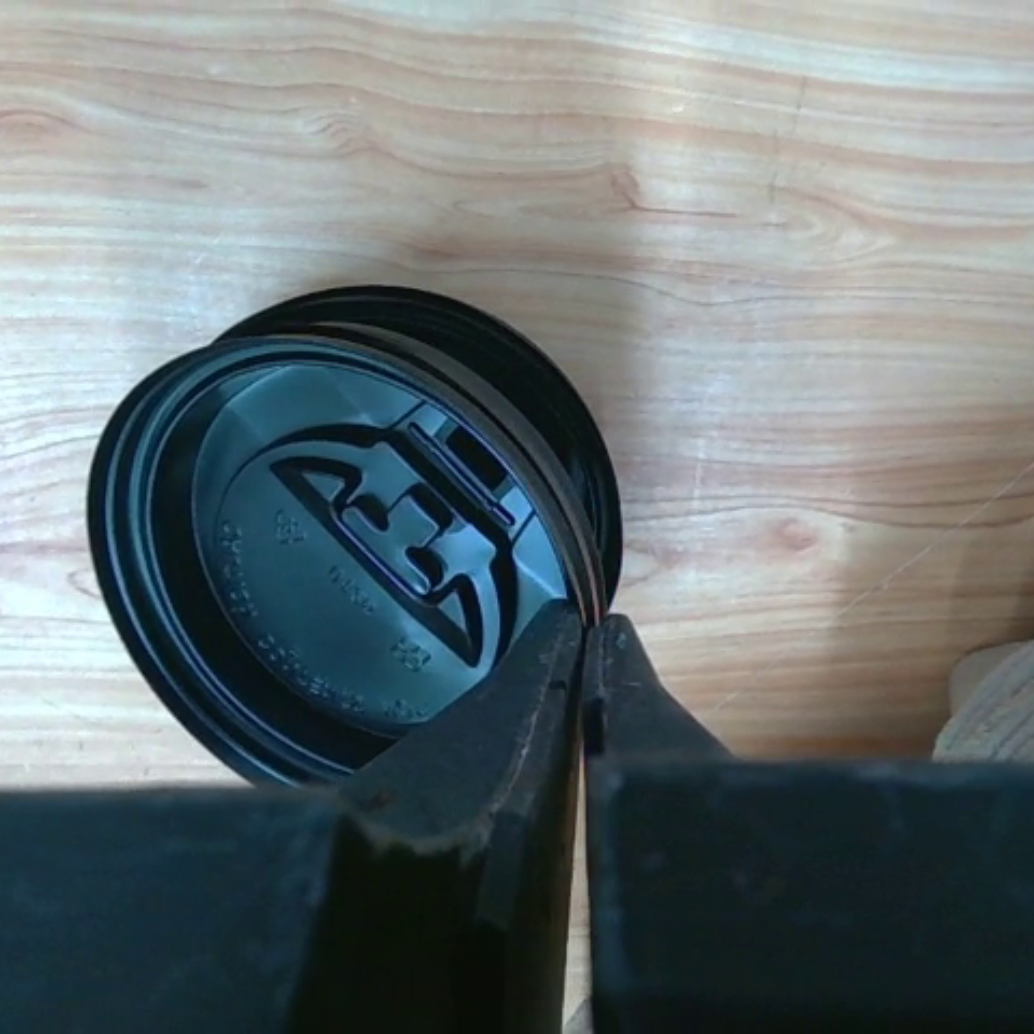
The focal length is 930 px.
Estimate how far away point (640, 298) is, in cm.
18.7
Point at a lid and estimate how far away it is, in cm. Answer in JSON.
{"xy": [354, 490], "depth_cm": 16.7}
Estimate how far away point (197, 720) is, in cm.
17.0
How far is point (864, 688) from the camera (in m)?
0.226
